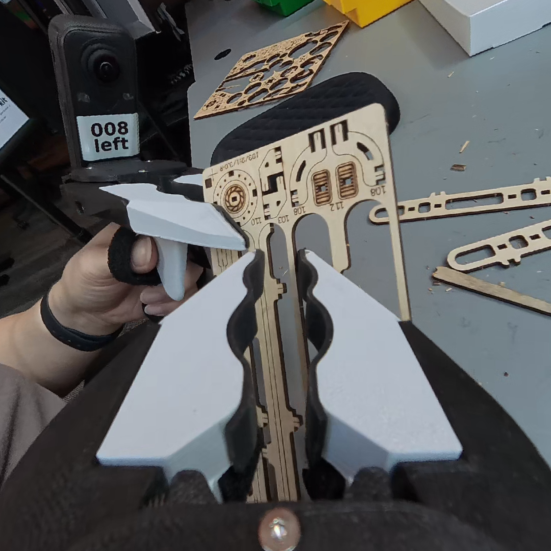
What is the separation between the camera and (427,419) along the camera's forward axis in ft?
0.223

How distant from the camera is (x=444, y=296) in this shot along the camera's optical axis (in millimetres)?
194

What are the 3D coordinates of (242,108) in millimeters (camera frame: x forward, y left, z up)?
(458, 41, 211)

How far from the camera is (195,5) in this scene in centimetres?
108.3

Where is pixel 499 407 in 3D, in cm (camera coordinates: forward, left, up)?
(7.0, -4.5, -2.7)

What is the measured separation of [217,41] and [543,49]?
637mm

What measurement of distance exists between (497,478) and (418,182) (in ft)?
0.755

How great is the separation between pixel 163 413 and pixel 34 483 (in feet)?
0.073

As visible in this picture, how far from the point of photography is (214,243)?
157 millimetres

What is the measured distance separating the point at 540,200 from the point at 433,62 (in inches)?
8.33

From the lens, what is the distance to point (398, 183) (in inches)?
10.36

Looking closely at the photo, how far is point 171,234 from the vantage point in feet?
0.548

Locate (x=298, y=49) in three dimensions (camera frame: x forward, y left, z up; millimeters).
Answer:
(502, -33, 313)

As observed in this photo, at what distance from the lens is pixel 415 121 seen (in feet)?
0.978

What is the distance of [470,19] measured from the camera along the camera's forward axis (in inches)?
11.62

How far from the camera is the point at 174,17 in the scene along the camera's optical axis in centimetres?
109.3

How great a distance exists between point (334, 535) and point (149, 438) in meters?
0.037

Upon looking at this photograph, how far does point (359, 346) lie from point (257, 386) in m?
0.080
